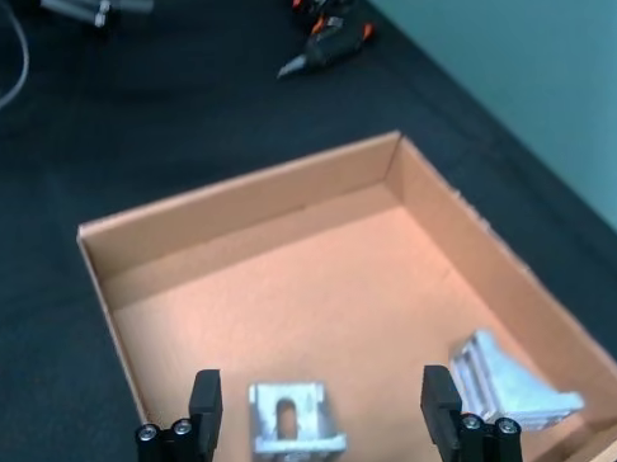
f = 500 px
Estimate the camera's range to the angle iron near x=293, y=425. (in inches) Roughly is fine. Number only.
9
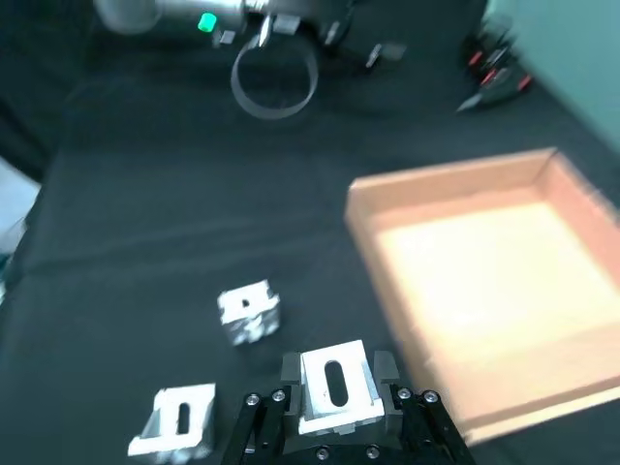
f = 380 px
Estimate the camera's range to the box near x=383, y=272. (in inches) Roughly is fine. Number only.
11
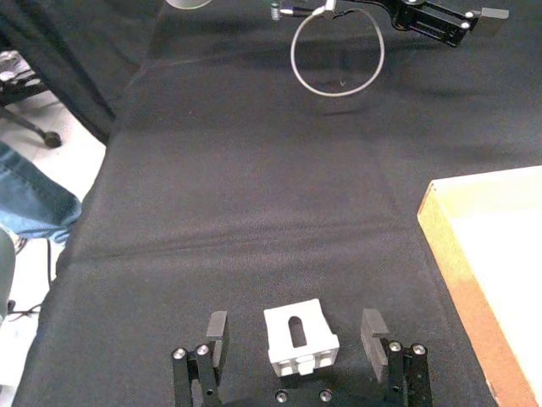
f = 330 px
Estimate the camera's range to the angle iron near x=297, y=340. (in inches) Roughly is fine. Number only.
8
